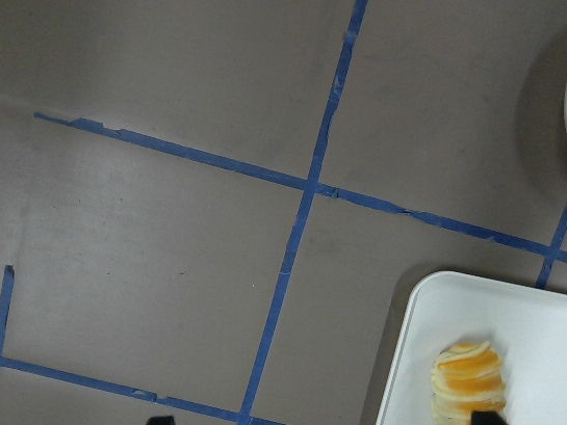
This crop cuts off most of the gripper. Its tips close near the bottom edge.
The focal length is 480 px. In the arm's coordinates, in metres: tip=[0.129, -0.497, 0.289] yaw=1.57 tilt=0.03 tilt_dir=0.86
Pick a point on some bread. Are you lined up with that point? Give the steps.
Bread: at (467, 384)
Spot straight below the gripper: (289, 269)
Gap right in the picture ≈ 0.157 m
Gap up in the picture ≈ -0.105 m
Picture right, in the arm's axes = (cos(yaw), sin(yaw)) = (cos(1.57), sin(1.57)) = (0.001, 1.000)
Picture up, in the arm's axes = (-sin(yaw), cos(yaw)) = (-1.000, 0.001)
Move = gap right × picture right + gap up × picture up = 0.157 × (0.001, 1.000) + (-0.105) × (-1.000, 0.001) = (0.105, 0.157) m
Goal = tip + move = (0.129, -0.497) + (0.105, 0.157) = (0.234, -0.340) m
Distance to move = √(0.105² + 0.157²) = 0.189 m
Lined up (within 0.02 m)? 0.189 ≥ 0.02, so no
